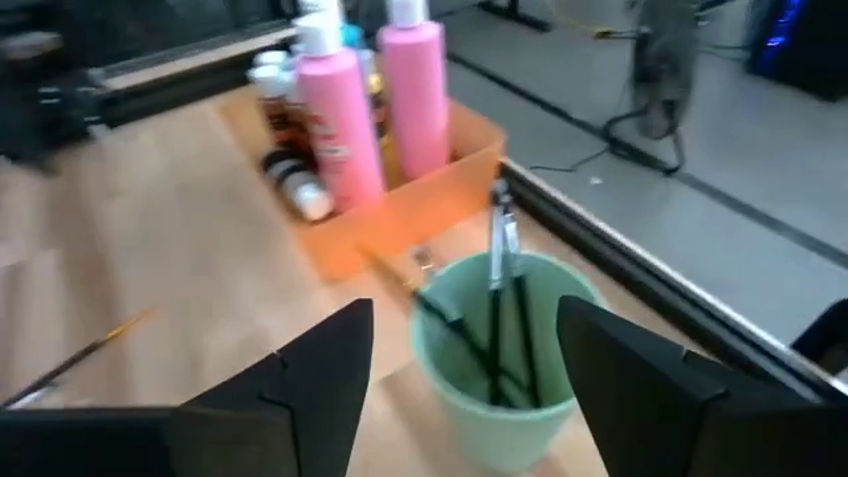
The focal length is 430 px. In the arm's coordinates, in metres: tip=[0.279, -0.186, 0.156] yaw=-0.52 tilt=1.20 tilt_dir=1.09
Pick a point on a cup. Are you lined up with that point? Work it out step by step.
Cup: at (497, 358)
Spot straight below the gripper: (480, 418)
Gap right in the picture ≈ 0.011 m
Gap up in the picture ≈ 0.049 m
Picture right, in the arm's axes = (cos(yaw), sin(yaw)) = (cos(-0.52), sin(-0.52)) = (0.868, -0.497)
Picture up, in the arm's axes = (-sin(yaw), cos(yaw)) = (0.497, 0.868)
Move = gap right × picture right + gap up × picture up = 0.011 × (0.868, -0.497) + 0.049 × (0.497, 0.868) = (0.034, 0.037) m
Goal = tip + move = (0.279, -0.186) + (0.034, 0.037) = (0.313, -0.149) m
Distance to move = √(0.034² + 0.037²) = 0.050 m
Lined up (within 0.02 m)? 0.050 ≥ 0.02, so no
